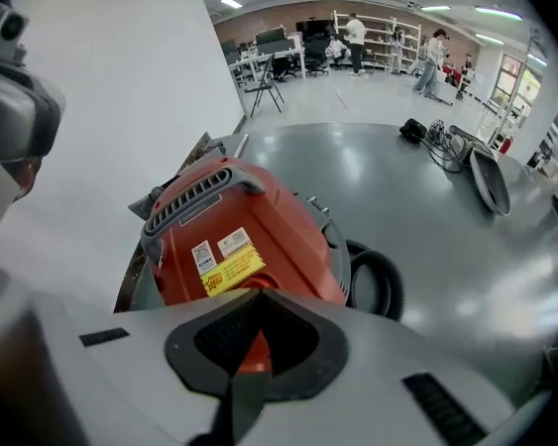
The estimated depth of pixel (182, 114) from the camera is 81.5 centimetres.
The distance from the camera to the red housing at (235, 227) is 15.0 centimetres.
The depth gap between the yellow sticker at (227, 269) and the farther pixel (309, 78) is 273.0 centimetres.
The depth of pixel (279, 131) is 102.0 centimetres.
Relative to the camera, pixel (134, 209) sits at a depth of 26.1 centimetres.
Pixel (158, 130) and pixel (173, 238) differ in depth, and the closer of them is pixel (173, 238).
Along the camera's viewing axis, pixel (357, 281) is 46.4 centimetres out.
